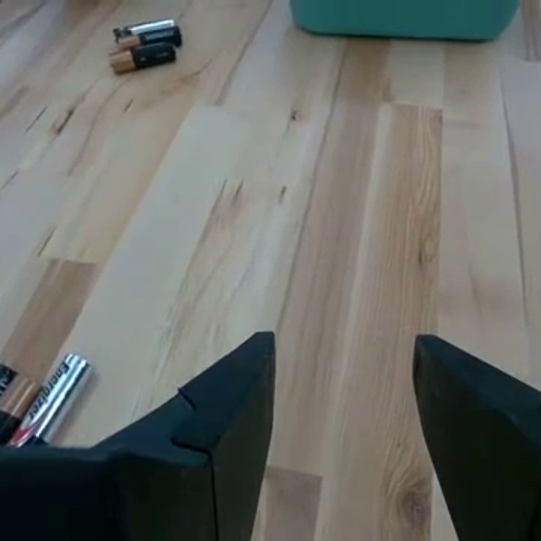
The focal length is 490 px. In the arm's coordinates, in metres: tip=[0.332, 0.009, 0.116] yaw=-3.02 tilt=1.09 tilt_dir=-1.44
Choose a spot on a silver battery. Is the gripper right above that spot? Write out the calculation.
Silver battery: pixel (50, 408)
Spot straight below the gripper: (335, 509)
Offset right in the image: about -0.117 m
Offset up in the image: about 0.033 m
Image right, in the arm's axes = (cos(yaw), sin(yaw)) = (cos(-3.02), sin(-3.02)) = (-0.993, -0.121)
Image up, in the arm's axes = (-sin(yaw), cos(yaw)) = (0.121, -0.993)
Move = offset right * image right + offset up * image up = -0.117 * (-0.993, -0.121) + 0.033 * (0.121, -0.993) = (0.120, -0.019) m
Target = tip + move = (0.332, 0.009) + (0.120, -0.019) = (0.452, -0.010) m
Length of the move = sqrt(0.120^2 + (-0.019)^2) = 0.121 m
Lined up (within 0.02 m)? 0.121 >= 0.02, so no
